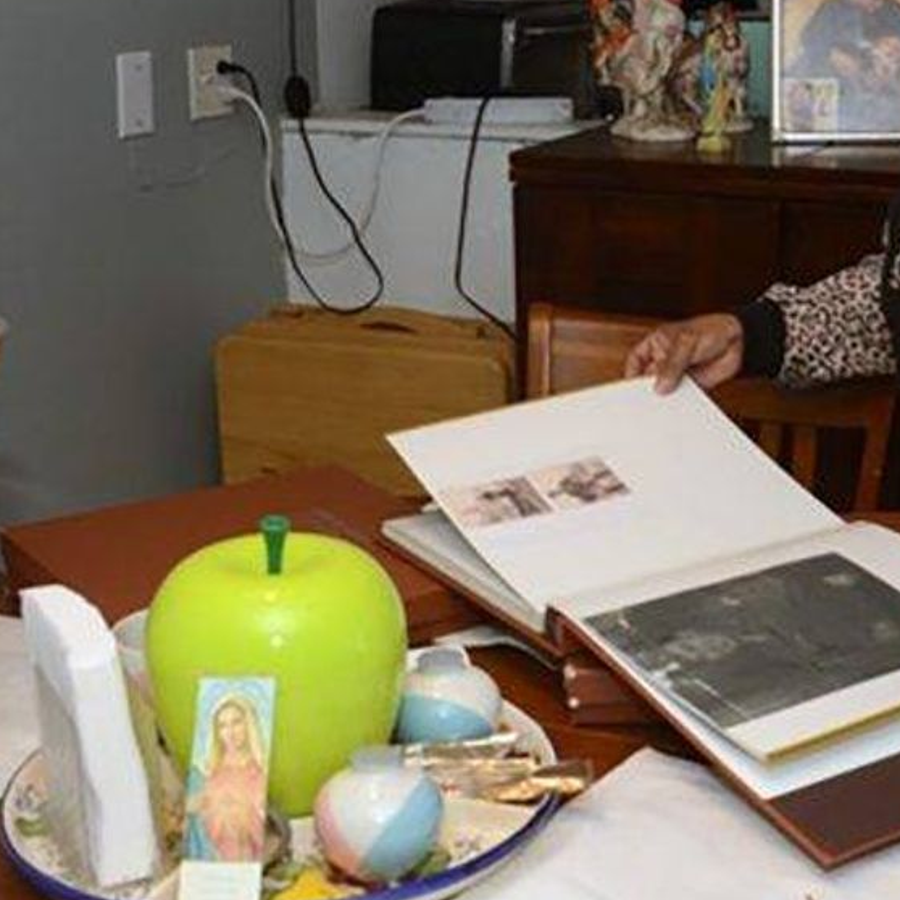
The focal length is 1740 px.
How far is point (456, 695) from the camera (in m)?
1.05
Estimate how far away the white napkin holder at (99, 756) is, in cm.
91.3
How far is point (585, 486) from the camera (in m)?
1.29
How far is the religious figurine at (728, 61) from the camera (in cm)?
257.2
